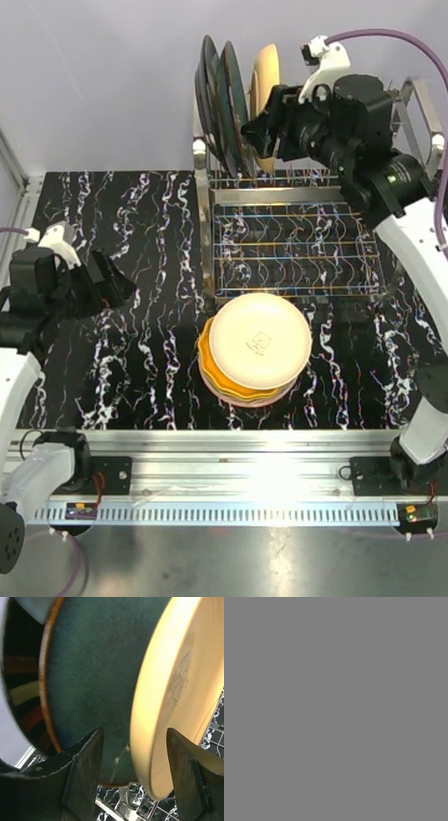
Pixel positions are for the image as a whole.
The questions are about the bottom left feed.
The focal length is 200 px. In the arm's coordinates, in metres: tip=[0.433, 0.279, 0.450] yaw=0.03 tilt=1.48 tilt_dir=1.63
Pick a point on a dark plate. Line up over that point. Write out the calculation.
Dark plate: pixel (95, 668)
Spot straight below the gripper: (188, 808)
Error right in the image ≈ -0.018 m
Error up in the image ≈ 0.037 m
Image right, in the arm's axes = (cos(yaw), sin(yaw)) = (cos(0.03), sin(0.03)) = (1.000, 0.030)
Image up, in the arm's axes = (-sin(yaw), cos(yaw)) = (-0.030, 1.000)
Move = error right × image right + error up × image up = -0.018 × (1.000, 0.030) + 0.037 × (-0.030, 1.000) = (-0.019, 0.036) m
Target = tip + move = (0.433, 0.279) + (-0.019, 0.036) = (0.414, 0.315) m
Distance to move = √((-0.019)² + 0.036²) = 0.041 m
Lined up to begin with (within 0.02 m)? 0.041 ≥ 0.02, so no
